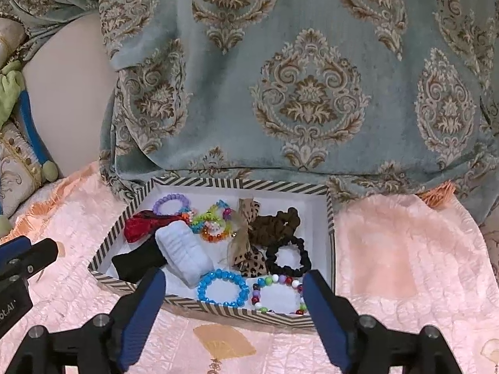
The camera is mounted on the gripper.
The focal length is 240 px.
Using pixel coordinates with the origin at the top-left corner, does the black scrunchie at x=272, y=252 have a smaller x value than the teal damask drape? yes
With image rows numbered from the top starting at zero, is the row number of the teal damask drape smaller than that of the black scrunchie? yes
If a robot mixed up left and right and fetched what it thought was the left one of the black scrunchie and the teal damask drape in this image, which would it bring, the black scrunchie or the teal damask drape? the teal damask drape
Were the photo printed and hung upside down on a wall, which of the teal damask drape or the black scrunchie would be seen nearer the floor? the teal damask drape
